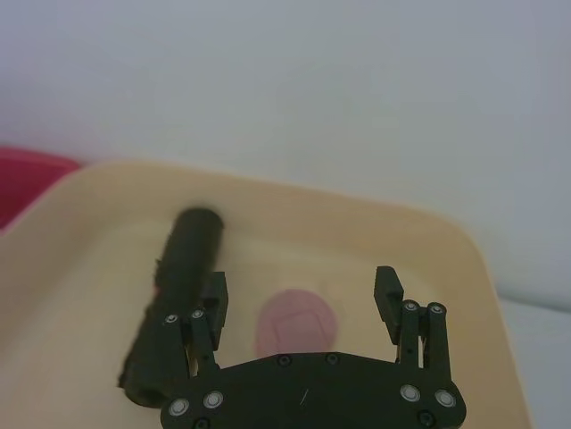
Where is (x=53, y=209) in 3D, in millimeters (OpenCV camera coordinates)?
(-193, -4, 286)

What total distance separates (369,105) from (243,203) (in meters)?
0.147

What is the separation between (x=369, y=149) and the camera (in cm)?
26.8

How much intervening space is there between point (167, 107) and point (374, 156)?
17.5 centimetres

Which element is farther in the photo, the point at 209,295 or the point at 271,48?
the point at 271,48

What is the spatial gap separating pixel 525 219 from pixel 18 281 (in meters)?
0.393

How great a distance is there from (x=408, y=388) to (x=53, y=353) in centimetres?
27.8

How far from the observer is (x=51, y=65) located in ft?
0.962

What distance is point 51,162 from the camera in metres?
0.326

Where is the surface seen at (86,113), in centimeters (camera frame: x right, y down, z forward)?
(-18.4, -9.2, 32.0)

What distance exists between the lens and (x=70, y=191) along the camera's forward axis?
0.982 ft

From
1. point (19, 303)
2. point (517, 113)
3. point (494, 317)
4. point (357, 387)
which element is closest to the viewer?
point (357, 387)

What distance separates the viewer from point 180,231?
0.311 meters

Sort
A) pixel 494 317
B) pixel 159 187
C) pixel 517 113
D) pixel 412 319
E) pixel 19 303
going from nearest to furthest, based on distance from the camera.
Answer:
pixel 412 319, pixel 517 113, pixel 494 317, pixel 19 303, pixel 159 187

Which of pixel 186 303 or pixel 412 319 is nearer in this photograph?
pixel 412 319

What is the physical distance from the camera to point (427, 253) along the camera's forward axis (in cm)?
31.6

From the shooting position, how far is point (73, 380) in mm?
257

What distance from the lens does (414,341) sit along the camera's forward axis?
13.7cm

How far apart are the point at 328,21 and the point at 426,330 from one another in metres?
0.182

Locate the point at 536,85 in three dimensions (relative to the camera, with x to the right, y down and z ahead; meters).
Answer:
(0.146, -0.075, 0.203)

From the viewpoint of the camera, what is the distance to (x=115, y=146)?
0.336 metres

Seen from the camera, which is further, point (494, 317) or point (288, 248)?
point (288, 248)

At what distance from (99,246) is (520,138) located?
0.361 meters
